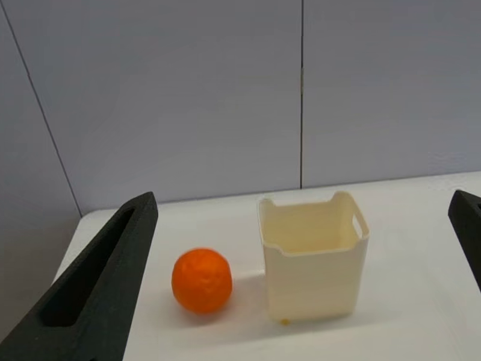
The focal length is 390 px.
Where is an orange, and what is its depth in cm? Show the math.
Position in the image: (201, 281)
Edge pixels: (198, 247), (205, 315)
Size in pixels = √((205 − 198)² + (315 − 247)²) = 68 px
Real size ≈ 8.1 cm
Depth = focal length × real size / size in pixels = 390 × 8.1 / 68 = 46.5 cm
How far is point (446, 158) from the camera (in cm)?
74.4
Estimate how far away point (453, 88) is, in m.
0.662
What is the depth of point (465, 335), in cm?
44.8
